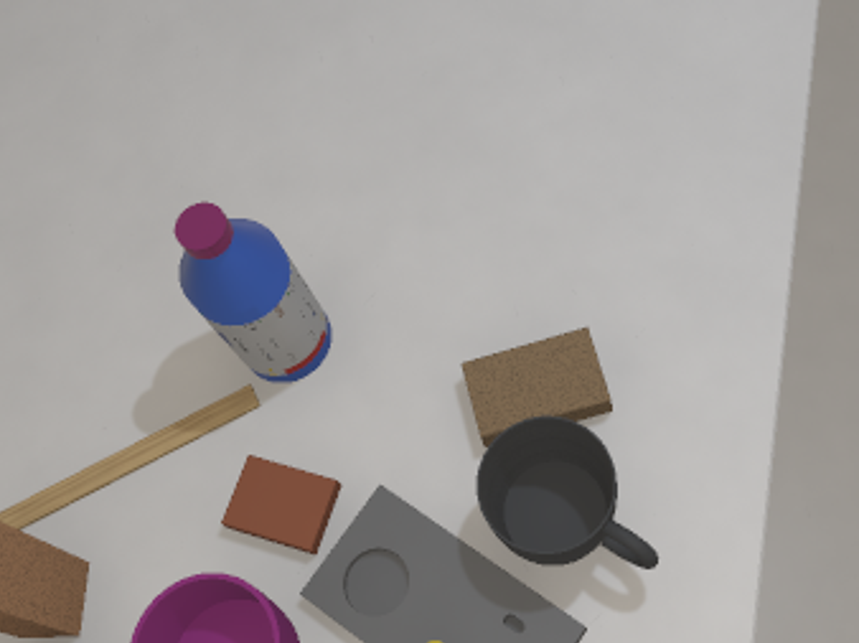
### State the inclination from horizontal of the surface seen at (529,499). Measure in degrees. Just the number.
0

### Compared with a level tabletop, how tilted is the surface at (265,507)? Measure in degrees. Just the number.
0

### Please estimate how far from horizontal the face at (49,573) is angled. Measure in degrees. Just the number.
90

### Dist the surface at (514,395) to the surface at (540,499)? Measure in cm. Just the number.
6.8

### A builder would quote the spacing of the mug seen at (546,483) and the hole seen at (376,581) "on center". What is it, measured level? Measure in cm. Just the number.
12.0

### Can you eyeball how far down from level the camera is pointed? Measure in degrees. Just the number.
65

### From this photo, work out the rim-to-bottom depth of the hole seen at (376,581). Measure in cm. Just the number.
0.8

